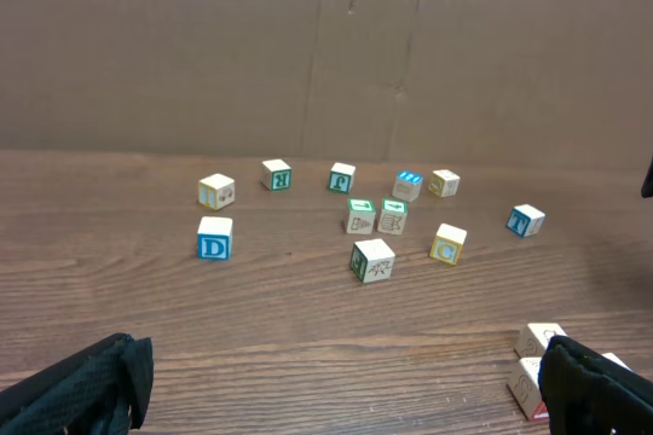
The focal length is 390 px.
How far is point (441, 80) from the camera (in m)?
0.629
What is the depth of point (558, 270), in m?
0.455
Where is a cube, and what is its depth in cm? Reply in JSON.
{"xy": [525, 221], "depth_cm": 50.2}
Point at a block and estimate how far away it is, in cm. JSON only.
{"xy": [371, 264], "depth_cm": 37.3}
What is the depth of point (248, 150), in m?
0.613
